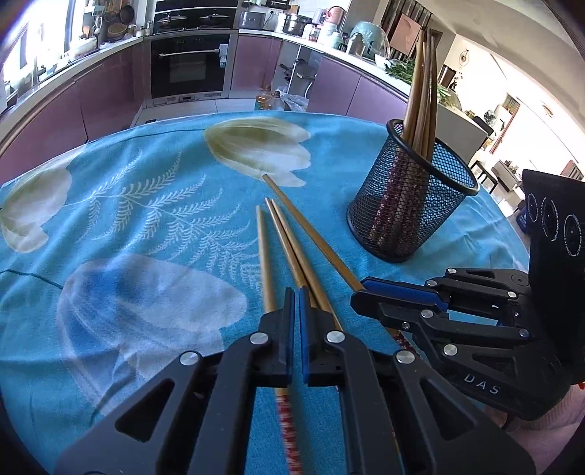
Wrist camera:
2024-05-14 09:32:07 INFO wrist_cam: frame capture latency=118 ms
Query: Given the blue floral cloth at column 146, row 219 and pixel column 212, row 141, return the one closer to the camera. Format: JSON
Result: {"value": "blue floral cloth at column 146, row 219"}
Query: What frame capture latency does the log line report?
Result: The log line reports a frame capture latency of 118 ms.
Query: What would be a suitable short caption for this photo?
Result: A black robot gripper works with thin wooden sticks on a table in a kitchen.
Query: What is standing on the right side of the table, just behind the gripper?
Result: It is a black mesh cup with several sticks in it.
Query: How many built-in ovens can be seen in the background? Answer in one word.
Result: One
